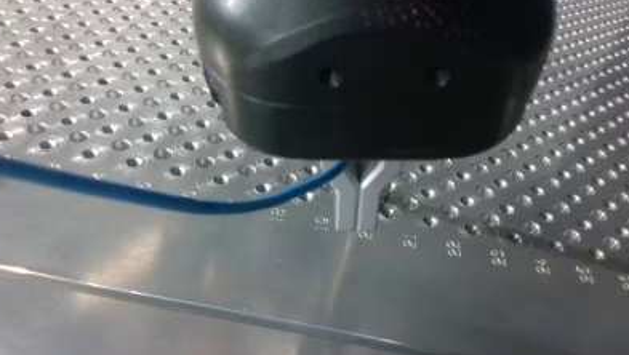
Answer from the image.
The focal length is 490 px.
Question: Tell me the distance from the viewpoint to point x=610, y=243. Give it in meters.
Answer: 0.237 meters

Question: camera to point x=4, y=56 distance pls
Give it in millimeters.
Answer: 275 millimeters

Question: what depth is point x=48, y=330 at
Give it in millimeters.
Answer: 158 millimeters

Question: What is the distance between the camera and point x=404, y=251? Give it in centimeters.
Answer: 20.9 centimeters

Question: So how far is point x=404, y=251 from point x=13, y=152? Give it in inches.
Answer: 7.0 inches

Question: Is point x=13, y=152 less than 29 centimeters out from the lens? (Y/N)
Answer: Y

